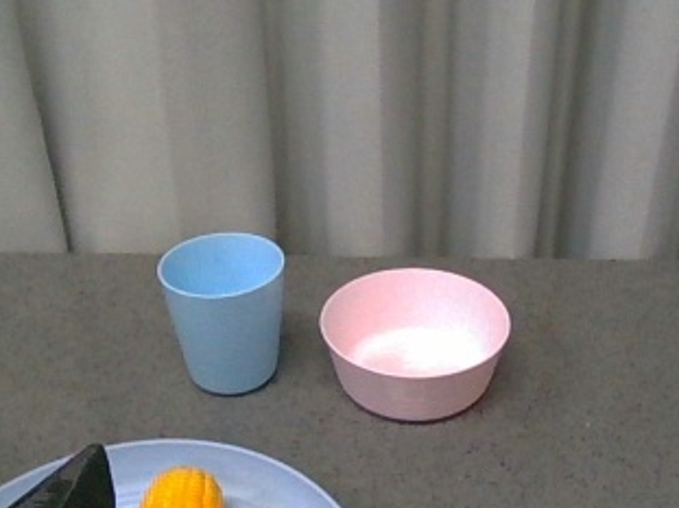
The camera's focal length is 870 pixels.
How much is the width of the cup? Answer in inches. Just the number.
2.6
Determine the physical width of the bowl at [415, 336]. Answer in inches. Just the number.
4.4
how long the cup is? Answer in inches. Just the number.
4.1
